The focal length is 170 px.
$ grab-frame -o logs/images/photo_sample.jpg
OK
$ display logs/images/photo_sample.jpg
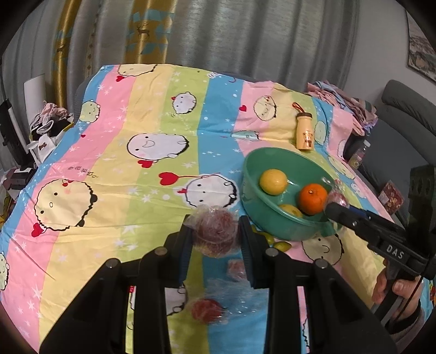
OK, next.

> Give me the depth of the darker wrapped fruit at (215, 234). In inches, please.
3.8 in
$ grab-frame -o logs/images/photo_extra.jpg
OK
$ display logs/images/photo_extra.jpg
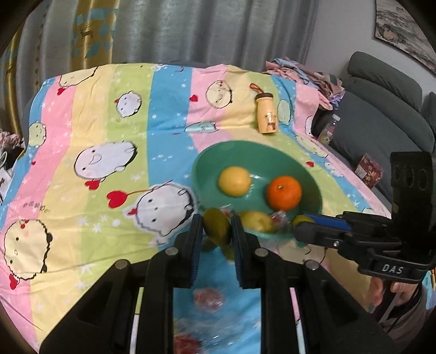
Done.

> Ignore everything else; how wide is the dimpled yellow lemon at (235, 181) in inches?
2.3 in
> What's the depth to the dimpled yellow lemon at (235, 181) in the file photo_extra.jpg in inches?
10.9 in
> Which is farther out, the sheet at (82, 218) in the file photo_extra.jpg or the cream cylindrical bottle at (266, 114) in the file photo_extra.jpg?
the cream cylindrical bottle
